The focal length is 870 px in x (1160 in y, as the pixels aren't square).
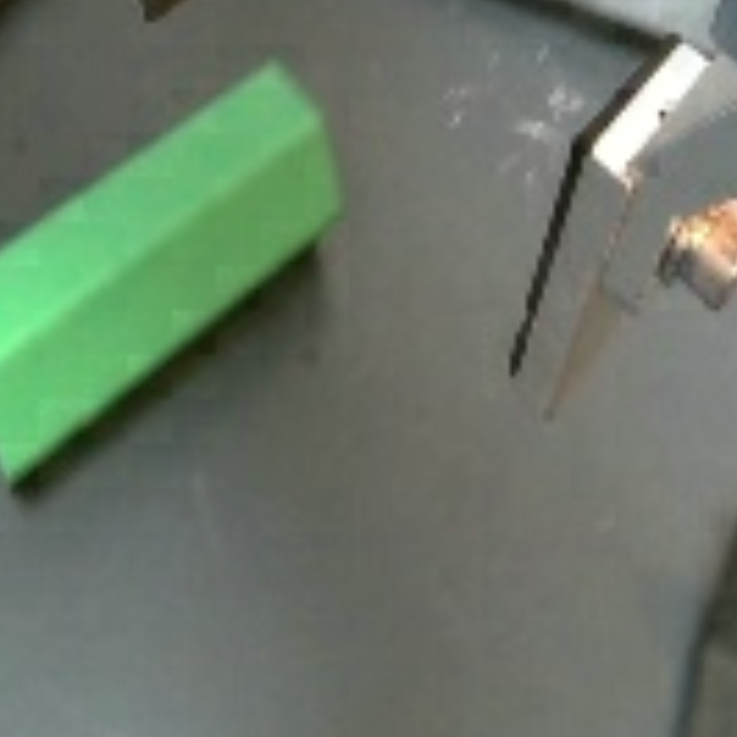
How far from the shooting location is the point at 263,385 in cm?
22.9

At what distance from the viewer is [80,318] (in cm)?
19.3

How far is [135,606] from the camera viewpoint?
0.20m

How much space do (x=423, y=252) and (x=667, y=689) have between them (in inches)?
4.21

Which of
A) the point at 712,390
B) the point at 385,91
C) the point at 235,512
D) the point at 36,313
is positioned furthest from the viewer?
the point at 385,91

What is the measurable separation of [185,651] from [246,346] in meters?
0.07

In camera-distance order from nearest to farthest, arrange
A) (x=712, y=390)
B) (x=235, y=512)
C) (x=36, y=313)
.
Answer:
(x=36, y=313) → (x=235, y=512) → (x=712, y=390)

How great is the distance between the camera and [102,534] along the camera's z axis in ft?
0.68

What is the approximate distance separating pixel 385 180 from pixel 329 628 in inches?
4.30

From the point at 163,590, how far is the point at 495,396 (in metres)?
0.09

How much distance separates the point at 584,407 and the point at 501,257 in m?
0.04

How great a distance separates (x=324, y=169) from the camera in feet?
0.74

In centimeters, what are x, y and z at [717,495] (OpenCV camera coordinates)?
(8.7, 2.4, 22.6)

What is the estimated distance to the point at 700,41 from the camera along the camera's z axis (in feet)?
0.94

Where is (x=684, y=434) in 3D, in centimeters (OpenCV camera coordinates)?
(8.1, 1.3, 23.3)

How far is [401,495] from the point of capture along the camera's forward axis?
0.716 ft

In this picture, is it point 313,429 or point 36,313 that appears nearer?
point 36,313

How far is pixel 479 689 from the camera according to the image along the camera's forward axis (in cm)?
19.9

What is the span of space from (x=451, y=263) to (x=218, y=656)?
0.11 meters

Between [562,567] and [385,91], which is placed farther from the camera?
[385,91]

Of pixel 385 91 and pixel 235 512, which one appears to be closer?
pixel 235 512

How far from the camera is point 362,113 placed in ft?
0.91

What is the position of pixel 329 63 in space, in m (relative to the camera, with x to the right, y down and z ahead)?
(-0.013, -0.076, 0.286)
